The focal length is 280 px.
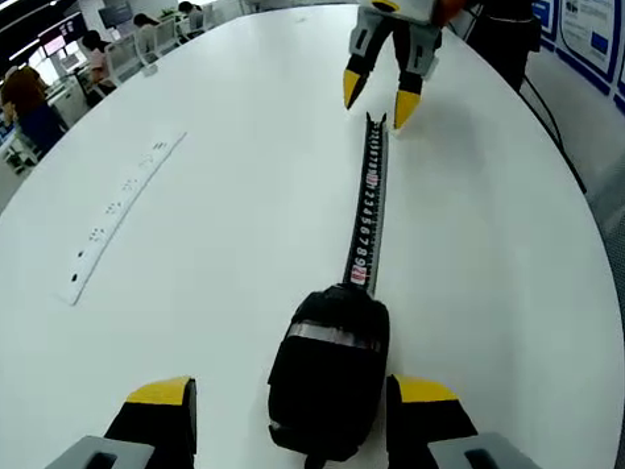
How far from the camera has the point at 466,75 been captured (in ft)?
1.426

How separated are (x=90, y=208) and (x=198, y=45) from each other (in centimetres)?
94.0

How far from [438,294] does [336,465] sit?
0.137 metres

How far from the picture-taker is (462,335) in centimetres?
16.6

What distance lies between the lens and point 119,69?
1.869m

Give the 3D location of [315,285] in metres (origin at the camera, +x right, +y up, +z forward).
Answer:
(0.002, -0.037, 0.203)

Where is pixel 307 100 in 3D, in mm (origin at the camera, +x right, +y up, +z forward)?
(-5, 199, 382)

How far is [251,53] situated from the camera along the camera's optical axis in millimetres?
615

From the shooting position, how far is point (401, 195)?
24.8cm

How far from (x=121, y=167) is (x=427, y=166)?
0.418 metres

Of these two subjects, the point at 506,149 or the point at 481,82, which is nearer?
the point at 506,149

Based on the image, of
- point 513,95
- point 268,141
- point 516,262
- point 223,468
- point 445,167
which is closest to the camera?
point 223,468

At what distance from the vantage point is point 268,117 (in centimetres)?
36.0

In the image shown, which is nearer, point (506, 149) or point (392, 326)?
point (392, 326)

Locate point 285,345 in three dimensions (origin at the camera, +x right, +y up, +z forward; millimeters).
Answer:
(-10, -42, 100)

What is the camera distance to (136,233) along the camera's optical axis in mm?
258

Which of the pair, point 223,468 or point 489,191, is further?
point 489,191

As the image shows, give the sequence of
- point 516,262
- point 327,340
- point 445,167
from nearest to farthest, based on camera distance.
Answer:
point 327,340 < point 516,262 < point 445,167

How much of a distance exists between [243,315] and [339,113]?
0.282 metres

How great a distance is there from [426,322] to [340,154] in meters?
0.192

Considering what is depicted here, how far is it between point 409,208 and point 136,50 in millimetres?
3183

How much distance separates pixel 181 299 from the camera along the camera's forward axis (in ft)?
0.677

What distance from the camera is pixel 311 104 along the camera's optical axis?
37.1cm
